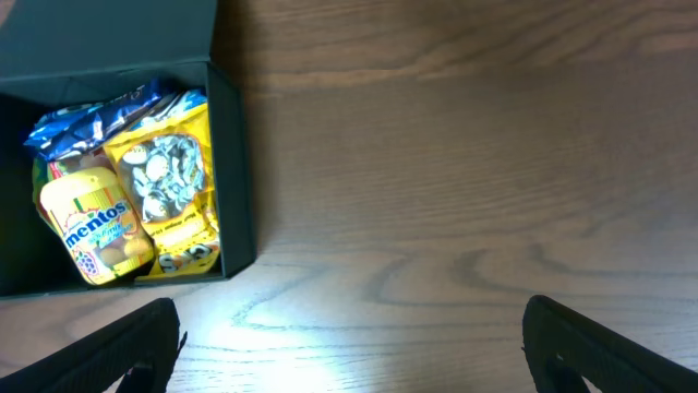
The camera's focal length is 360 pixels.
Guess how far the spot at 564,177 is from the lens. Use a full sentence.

From where the picture was taken, the spot at 564,177 is about 0.359m away.

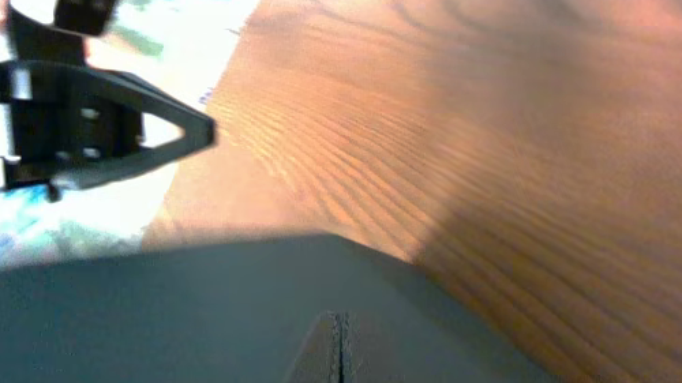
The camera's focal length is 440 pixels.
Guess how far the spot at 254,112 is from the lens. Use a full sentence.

From where the picture was taken, the spot at 254,112 is about 0.710m away.

